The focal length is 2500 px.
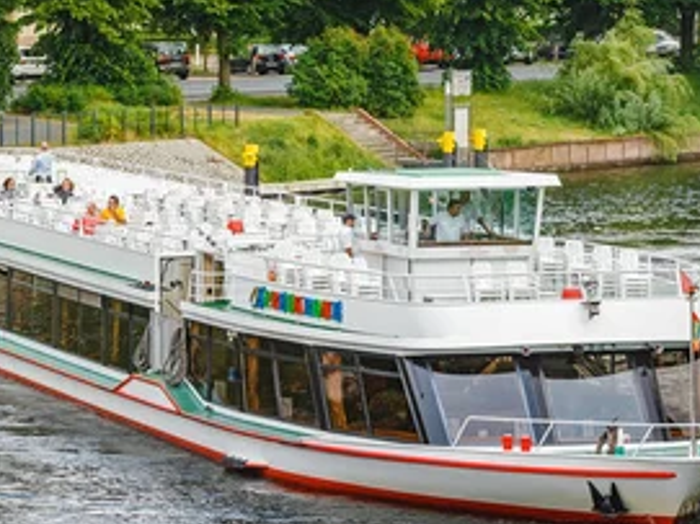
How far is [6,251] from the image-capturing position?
58756 mm

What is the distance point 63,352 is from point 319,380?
11.2m

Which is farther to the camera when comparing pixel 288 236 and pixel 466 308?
pixel 288 236

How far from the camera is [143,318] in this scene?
52.5 meters

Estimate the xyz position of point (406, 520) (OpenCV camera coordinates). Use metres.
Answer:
(0.99, 4.50, 43.50)

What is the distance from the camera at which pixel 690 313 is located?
43976mm

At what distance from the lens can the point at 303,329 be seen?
1809 inches

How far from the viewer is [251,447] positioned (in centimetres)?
4693

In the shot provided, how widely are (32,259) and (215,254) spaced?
8698 millimetres

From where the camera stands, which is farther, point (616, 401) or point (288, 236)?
point (288, 236)

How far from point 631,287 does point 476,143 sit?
24.0ft

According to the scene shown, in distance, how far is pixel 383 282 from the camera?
45.7m

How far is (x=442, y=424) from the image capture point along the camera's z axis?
43.5m

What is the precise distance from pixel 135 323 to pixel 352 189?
254 inches

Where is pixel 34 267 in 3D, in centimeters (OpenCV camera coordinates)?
(-722, 12, 5712)

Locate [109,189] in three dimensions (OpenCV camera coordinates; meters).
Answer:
(-6.18, -1.86, 64.18)

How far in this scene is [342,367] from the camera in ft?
148

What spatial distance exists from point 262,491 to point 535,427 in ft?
18.4

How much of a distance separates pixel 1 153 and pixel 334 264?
2697cm

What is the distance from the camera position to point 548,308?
143 feet
